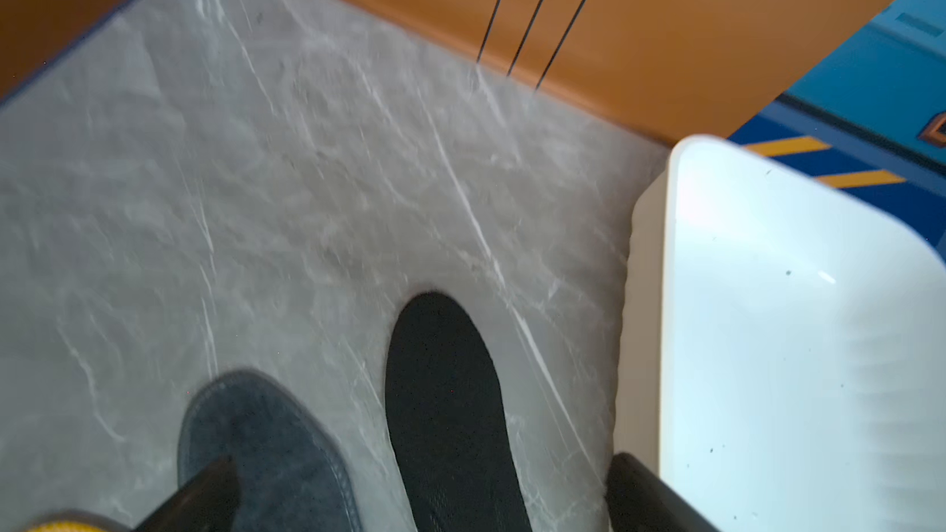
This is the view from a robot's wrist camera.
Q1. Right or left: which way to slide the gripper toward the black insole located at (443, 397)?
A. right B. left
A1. A

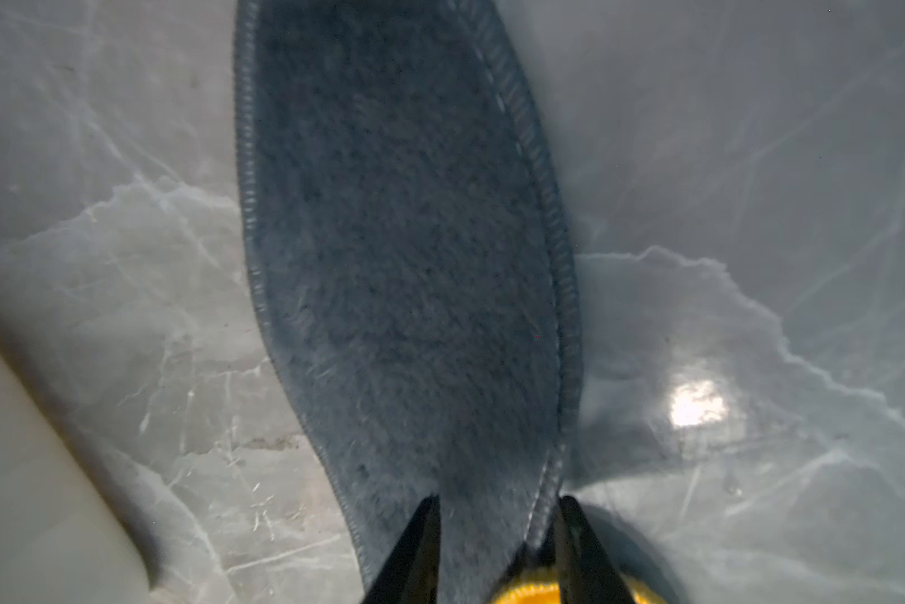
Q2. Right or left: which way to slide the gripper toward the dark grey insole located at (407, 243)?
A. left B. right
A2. A

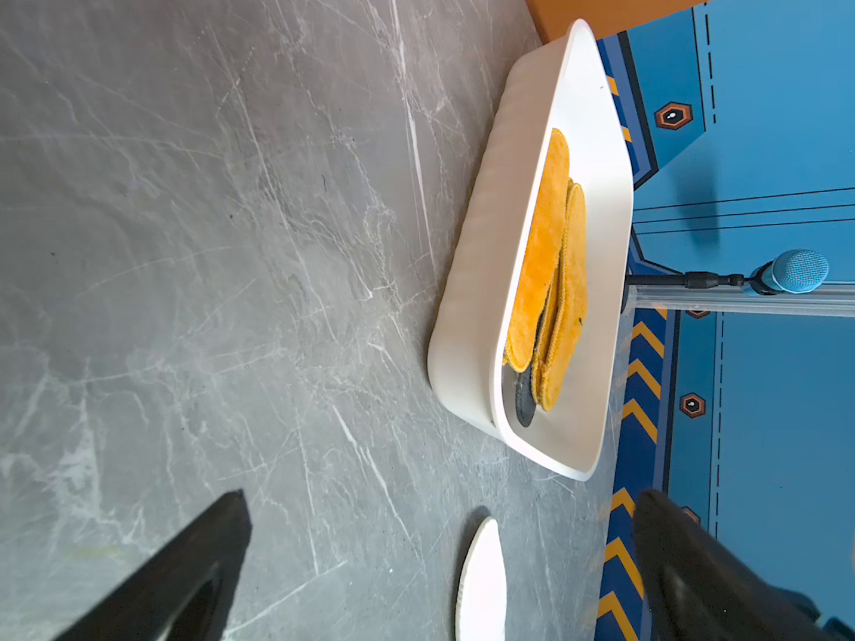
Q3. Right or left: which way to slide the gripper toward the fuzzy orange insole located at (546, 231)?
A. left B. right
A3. B

